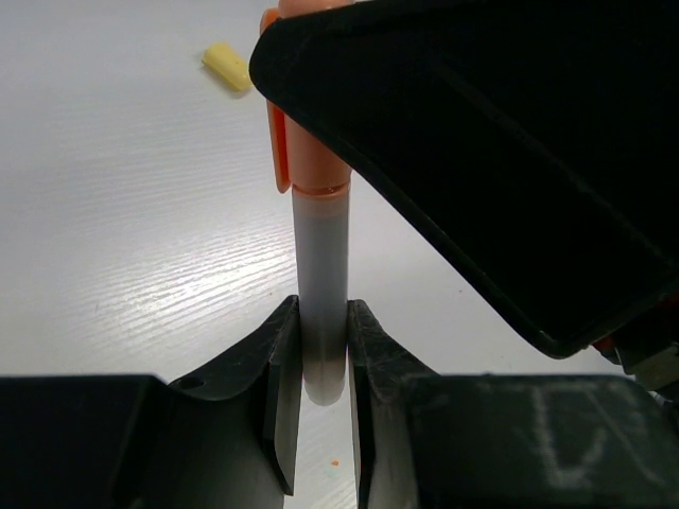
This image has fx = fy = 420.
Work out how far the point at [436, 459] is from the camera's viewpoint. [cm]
3.0
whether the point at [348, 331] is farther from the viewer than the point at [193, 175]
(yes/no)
No
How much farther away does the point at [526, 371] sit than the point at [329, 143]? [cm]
28.3
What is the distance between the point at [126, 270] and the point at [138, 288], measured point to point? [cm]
1.3
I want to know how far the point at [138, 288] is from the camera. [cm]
24.5
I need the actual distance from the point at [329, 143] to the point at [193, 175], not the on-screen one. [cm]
24.0
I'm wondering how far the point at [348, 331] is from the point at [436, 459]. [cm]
7.6
